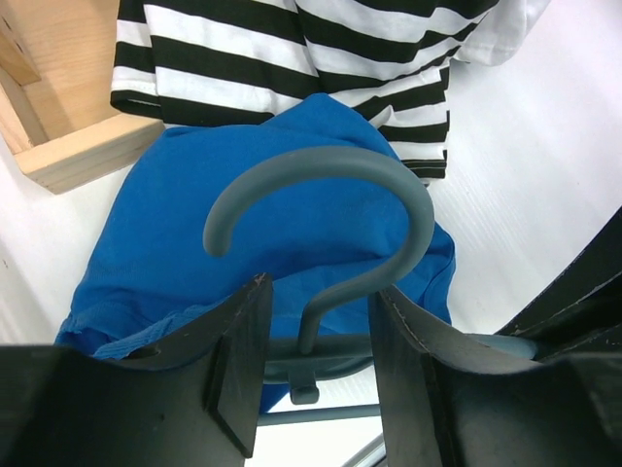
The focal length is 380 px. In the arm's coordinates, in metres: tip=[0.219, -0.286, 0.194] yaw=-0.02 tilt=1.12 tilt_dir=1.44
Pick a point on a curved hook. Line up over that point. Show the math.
Curved hook: pixel (296, 165)
Going straight down, the gripper lands at: (273, 306)
Error right in the picture ≈ -0.019 m (as if seen from straight overhead; perspective puts the point's pixel right of the landing spot)
Error up in the picture ≈ 0.018 m
Picture right, in the arm's axes = (cos(yaw), sin(yaw)) = (cos(-0.02), sin(-0.02)) = (1.000, -0.020)
Picture up, in the arm's axes = (-sin(yaw), cos(yaw)) = (0.020, 1.000)
Move = error right × picture right + error up × picture up = -0.019 × (1.000, -0.020) + 0.018 × (0.020, 1.000) = (-0.019, 0.018) m
New position = tip + move = (0.219, -0.286) + (-0.019, 0.018) = (0.200, -0.268) m
Distance to move = √((-0.019)² + 0.018²) = 0.026 m
Lined up already (within 0.02 m)? 0.026 ≥ 0.02, so no
